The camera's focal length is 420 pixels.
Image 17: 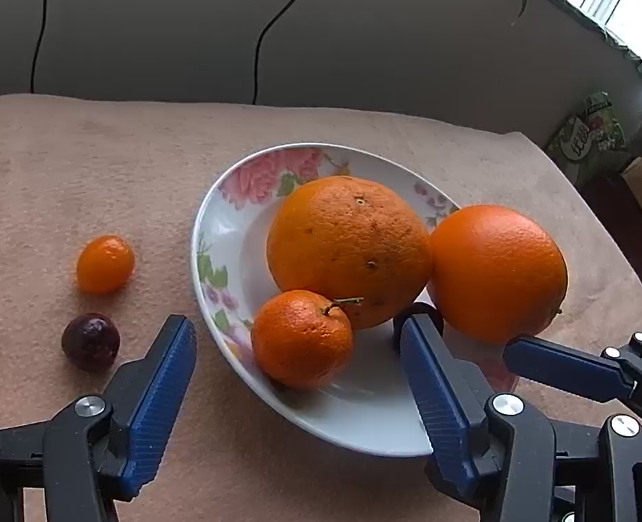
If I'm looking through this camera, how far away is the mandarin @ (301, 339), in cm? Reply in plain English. The mandarin @ (301, 339) has a depth from the camera of 14.0 centimeters.
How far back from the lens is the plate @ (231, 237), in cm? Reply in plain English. The depth of the plate @ (231, 237) is 18.9 centimeters.
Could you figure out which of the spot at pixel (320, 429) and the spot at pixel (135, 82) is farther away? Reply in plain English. As for the spot at pixel (320, 429) and the spot at pixel (135, 82), the farther away is the spot at pixel (135, 82).
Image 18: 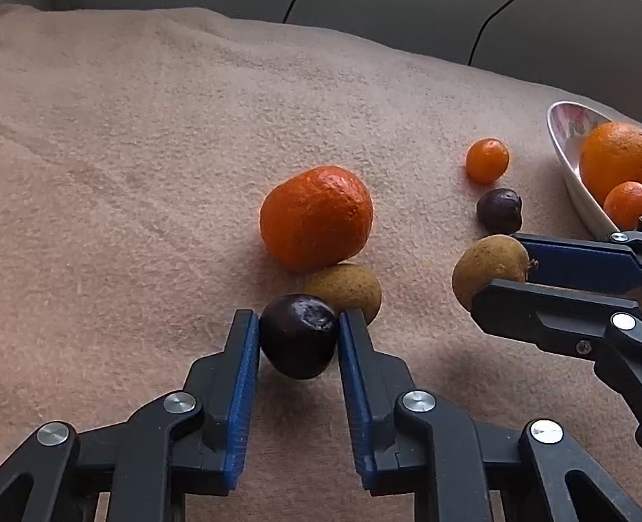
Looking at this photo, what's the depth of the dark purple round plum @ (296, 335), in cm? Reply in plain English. The dark purple round plum @ (296, 335) sits 11.3 centimeters from the camera.
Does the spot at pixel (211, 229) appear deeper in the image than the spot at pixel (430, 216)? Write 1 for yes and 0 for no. 0
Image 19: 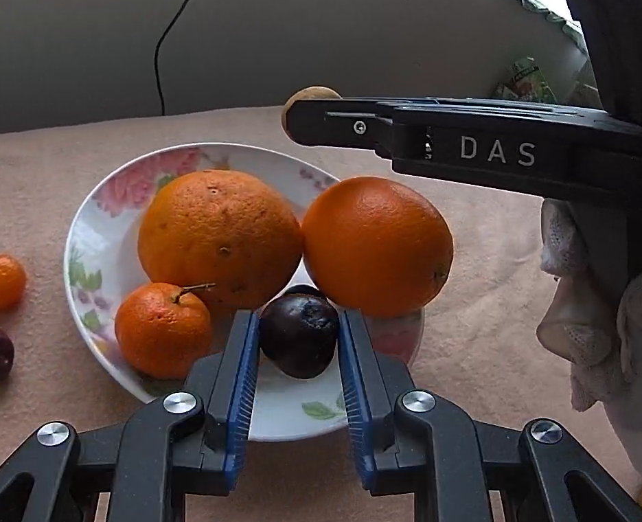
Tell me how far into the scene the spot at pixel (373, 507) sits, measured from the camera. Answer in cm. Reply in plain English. The spot at pixel (373, 507) is at a depth of 15.9 centimeters.
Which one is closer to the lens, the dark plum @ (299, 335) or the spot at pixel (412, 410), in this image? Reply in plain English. Checking the dark plum @ (299, 335) against the spot at pixel (412, 410), the one with less depth is the spot at pixel (412, 410).
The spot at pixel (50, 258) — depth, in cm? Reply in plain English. The distance from the camera to the spot at pixel (50, 258) comes out to 18.6 centimeters.
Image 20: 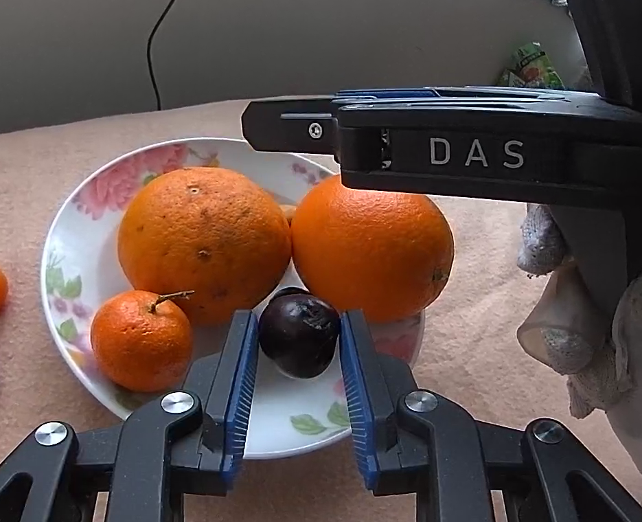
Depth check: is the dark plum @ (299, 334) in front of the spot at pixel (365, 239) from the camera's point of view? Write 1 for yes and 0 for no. 1
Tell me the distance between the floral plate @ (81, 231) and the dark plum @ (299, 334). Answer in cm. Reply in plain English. distance from the floral plate @ (81, 231) to the dark plum @ (299, 334) is roughly 12.4 centimeters
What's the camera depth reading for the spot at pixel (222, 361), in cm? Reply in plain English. The image puts the spot at pixel (222, 361) at a depth of 9.5 centimeters.
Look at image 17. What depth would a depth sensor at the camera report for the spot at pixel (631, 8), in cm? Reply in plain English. The camera is separated from the spot at pixel (631, 8) by 131.8 centimeters.
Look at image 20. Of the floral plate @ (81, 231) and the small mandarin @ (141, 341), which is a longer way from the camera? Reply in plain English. For the floral plate @ (81, 231) versus the small mandarin @ (141, 341), the deeper object is the floral plate.
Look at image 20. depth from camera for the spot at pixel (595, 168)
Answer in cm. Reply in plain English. The spot at pixel (595, 168) lies at roughly 6.7 centimeters from the camera.
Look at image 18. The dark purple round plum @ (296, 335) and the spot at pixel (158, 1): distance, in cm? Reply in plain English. The estimated distance from the spot at pixel (158, 1) to the dark purple round plum @ (296, 335) is 40.5 centimeters.
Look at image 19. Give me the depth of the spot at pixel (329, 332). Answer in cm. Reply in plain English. The depth at the spot at pixel (329, 332) is 11.6 centimeters.
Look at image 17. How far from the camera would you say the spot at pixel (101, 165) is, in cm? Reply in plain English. As far as I can tell, the spot at pixel (101, 165) is 21.3 centimeters from the camera.
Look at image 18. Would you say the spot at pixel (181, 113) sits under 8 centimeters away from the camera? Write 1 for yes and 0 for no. 0
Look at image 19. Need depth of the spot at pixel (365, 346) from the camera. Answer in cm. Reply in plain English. The camera is separated from the spot at pixel (365, 346) by 10.4 centimeters.
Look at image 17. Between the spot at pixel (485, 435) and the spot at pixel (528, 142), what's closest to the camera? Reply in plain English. Between the spot at pixel (485, 435) and the spot at pixel (528, 142), the one more in the foreground is the spot at pixel (485, 435).
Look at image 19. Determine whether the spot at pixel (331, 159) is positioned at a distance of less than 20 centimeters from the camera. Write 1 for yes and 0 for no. 0
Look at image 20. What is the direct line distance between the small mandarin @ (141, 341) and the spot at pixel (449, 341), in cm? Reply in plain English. The actual distance between the small mandarin @ (141, 341) and the spot at pixel (449, 341) is close to 16.4 centimeters.
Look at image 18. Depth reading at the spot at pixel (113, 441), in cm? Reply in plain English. The range from the camera to the spot at pixel (113, 441) is 7.0 centimeters.
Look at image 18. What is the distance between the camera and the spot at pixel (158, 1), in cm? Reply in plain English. The z-distance from the camera to the spot at pixel (158, 1) is 35.2 centimeters.
